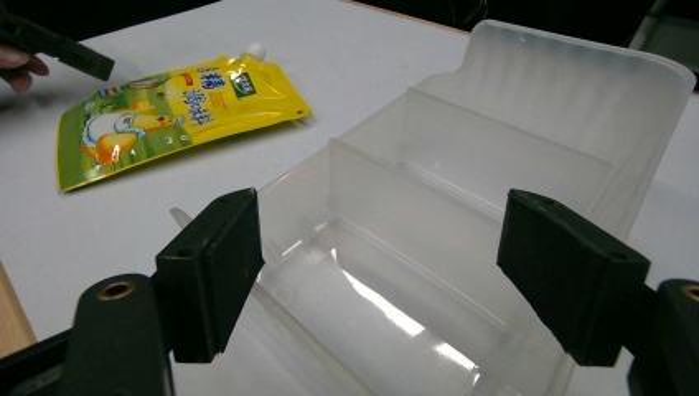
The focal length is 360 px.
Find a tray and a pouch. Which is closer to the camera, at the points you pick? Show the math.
Tray: at (577, 75), depth ≈ 21.8 cm
Pouch: at (172, 116), depth ≈ 30.2 cm
Comparison: 21.8 < 30.2
Closer to the camera: tray
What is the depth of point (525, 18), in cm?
158.0
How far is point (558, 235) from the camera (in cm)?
7.9
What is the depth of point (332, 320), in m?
0.187
